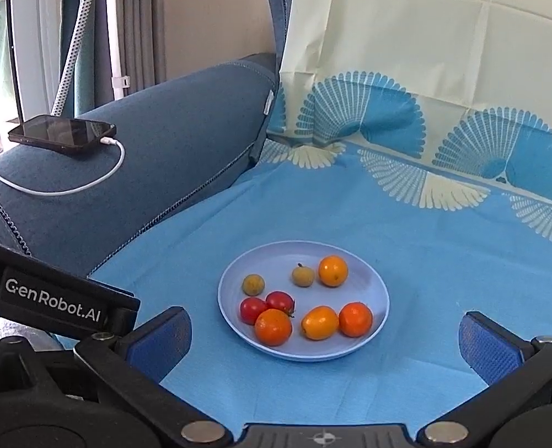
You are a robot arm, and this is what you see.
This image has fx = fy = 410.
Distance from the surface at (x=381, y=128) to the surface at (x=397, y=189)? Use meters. roughly 0.139 m
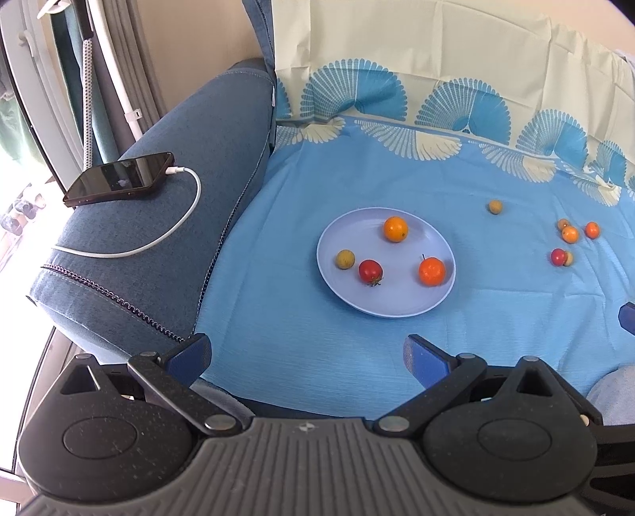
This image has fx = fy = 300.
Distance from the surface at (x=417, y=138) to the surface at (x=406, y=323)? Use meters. roughly 0.472 m
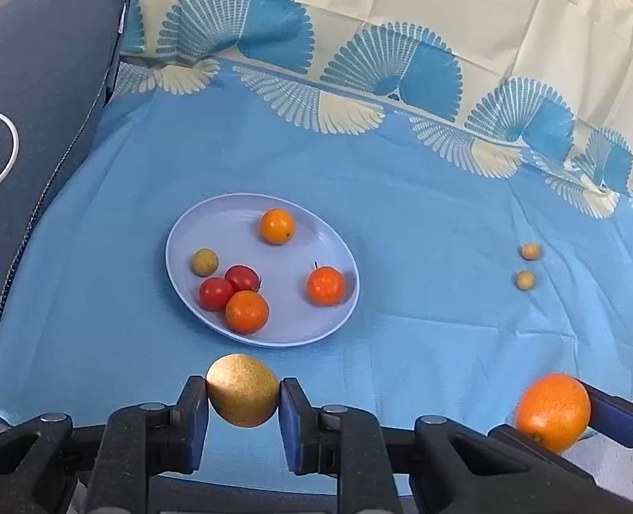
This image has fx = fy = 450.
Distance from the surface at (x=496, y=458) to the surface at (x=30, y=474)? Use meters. roughly 0.088 m
